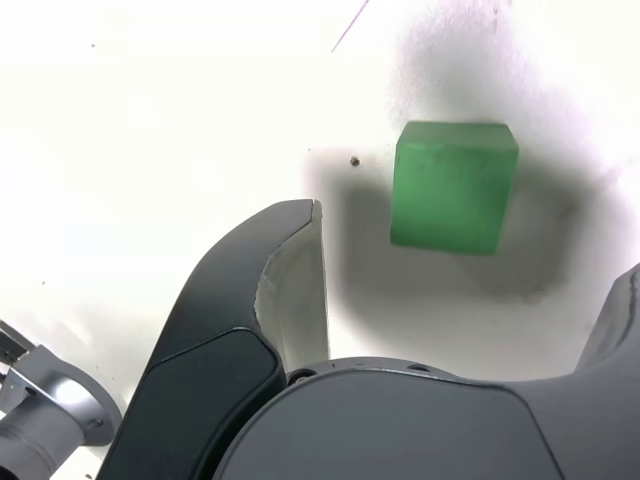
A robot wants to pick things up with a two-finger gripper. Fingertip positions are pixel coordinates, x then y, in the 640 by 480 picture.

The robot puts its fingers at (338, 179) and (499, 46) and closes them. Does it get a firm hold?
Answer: No

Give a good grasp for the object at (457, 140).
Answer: [[376, 169], [529, 182]]

